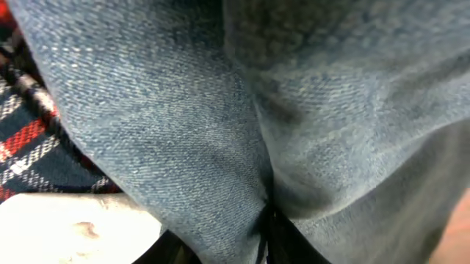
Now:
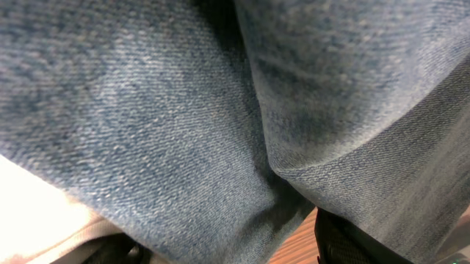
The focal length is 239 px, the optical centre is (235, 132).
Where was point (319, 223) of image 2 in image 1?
on the gripper
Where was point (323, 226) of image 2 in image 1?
on the gripper
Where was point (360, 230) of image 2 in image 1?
on the gripper
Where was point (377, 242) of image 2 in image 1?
on the gripper
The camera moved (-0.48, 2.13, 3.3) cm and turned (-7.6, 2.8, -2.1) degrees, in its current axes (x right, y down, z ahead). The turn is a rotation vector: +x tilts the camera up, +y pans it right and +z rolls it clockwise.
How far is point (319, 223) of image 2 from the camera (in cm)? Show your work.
Match in image 1: it moves with the camera, so can't triangulate
Estimated depth ~ 9.2 cm
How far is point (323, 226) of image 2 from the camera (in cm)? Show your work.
Match in image 1: it moves with the camera, so can't triangulate
Estimated depth ~ 8.7 cm
